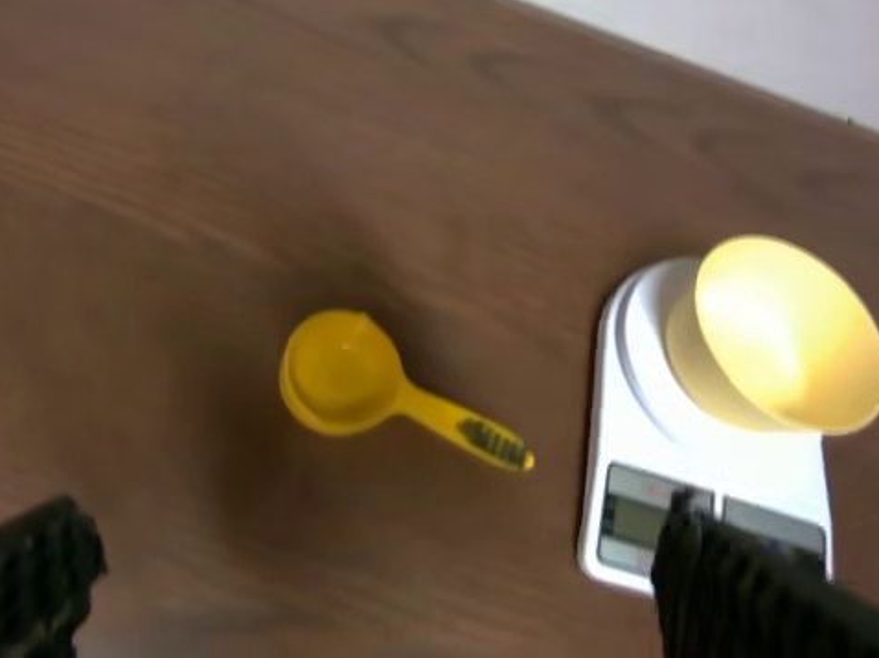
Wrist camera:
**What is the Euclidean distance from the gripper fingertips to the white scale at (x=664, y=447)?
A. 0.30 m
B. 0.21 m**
A. 0.30 m

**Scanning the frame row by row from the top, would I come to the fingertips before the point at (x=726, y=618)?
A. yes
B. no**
A. yes

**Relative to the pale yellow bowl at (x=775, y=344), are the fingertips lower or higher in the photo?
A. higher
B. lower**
B. lower

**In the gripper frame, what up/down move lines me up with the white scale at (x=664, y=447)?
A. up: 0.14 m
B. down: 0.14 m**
B. down: 0.14 m

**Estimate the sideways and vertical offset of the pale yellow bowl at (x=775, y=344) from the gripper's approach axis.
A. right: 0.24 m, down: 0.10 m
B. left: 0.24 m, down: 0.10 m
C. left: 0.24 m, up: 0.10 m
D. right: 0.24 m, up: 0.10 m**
A. right: 0.24 m, down: 0.10 m

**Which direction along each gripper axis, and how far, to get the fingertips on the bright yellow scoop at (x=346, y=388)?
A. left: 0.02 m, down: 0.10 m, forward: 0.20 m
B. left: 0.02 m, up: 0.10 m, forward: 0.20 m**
A. left: 0.02 m, down: 0.10 m, forward: 0.20 m

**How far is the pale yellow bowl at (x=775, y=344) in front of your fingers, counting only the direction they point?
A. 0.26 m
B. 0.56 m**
A. 0.26 m

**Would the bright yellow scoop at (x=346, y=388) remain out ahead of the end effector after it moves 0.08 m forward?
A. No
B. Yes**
B. Yes

